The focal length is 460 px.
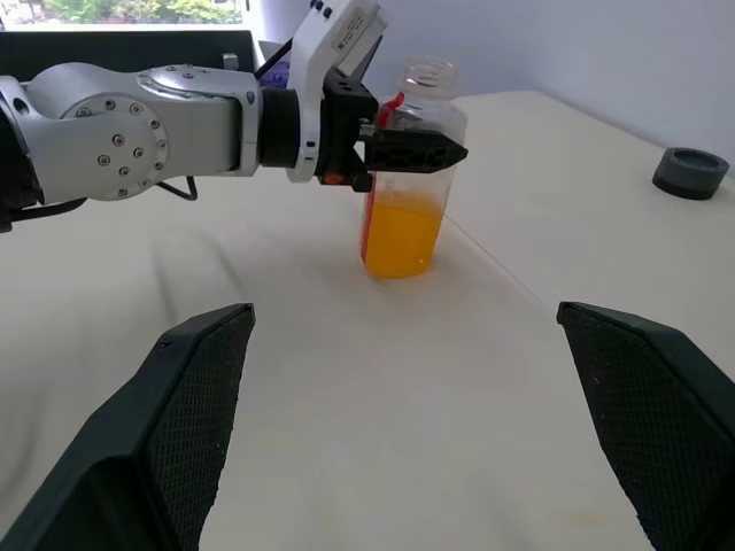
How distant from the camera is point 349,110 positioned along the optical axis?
0.274m

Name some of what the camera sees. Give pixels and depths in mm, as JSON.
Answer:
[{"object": "orange drink", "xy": [402, 235], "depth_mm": 344}]

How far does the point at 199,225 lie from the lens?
0.403m

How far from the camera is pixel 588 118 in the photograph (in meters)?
0.698

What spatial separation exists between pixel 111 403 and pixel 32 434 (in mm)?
242

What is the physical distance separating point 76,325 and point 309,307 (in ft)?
0.517

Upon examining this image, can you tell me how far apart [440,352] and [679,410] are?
0.240 metres

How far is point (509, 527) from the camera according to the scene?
8.42 inches

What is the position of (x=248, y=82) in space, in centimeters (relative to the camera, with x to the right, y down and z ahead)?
(-6.8, -11.4, 26.6)

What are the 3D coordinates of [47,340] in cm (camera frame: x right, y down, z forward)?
(-20.7, 4.3, 29.3)

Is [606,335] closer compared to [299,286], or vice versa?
[606,335]

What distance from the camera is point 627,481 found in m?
0.078

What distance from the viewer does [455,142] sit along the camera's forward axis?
0.301 meters

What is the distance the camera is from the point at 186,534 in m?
0.066

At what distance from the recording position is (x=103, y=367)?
27.8cm

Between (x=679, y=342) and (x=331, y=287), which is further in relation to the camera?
(x=331, y=287)

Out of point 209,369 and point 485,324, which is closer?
point 209,369

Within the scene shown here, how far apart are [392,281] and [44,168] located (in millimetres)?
234
